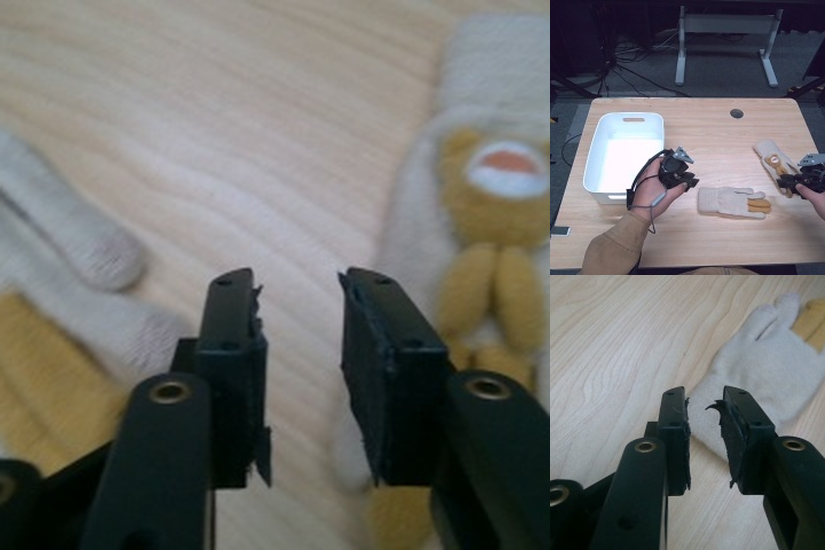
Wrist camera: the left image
Q1. What's the camera depth reading for the bear glove at [534, 230]? No need to be exact.
A1. 0.15 m from the camera.

Q2. Tell me the depth offset from point [253, 416] to point [99, 97]. No need to be exact.
A2. I'd say 0.13 m.

Q3. From the camera's viewpoint, is point [53, 356] closer in than point [205, 344]? (yes/no)
A3. no

Q4. How far back from point [219, 473] is point [399, 521] along the optical axis? No need to be exact.
A4. By about 0.04 m.

Q5. Camera distance of point [473, 505]? No need to be exact.
A5. About 0.07 m from the camera.

Q6. Using depth, how far is the bear glove at [534, 230] from point [473, 505]? No need to be exact.
A6. Estimated: 0.11 m.

